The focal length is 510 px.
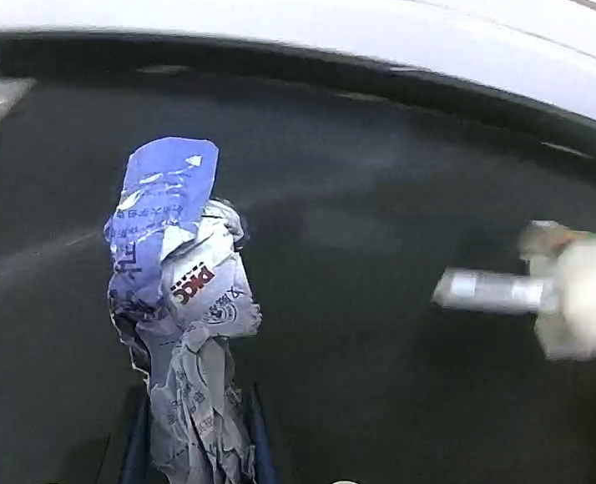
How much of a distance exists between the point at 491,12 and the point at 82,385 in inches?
19.43

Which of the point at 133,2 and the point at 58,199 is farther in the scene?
the point at 133,2

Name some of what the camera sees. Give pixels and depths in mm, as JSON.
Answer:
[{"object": "black countertop", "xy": [399, 400], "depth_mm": 321}]

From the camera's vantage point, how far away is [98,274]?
354 mm

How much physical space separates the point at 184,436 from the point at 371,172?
0.386m

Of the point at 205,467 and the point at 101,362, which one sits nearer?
the point at 205,467

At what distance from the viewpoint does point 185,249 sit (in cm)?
12.0

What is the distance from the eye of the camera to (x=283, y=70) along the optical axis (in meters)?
0.529

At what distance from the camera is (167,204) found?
0.123 meters

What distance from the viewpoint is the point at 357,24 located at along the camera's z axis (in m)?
0.493

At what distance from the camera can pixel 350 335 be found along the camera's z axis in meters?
0.347

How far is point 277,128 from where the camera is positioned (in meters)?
0.487

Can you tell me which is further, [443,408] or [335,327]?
[335,327]

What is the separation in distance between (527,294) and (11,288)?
39.9 centimetres

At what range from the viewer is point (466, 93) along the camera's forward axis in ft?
1.693

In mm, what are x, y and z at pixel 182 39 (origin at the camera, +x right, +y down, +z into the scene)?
(-117, -222, 517)

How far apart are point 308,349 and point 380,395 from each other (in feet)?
0.187

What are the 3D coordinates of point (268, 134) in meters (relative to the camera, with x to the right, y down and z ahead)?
(-0.026, -0.102, 0.480)
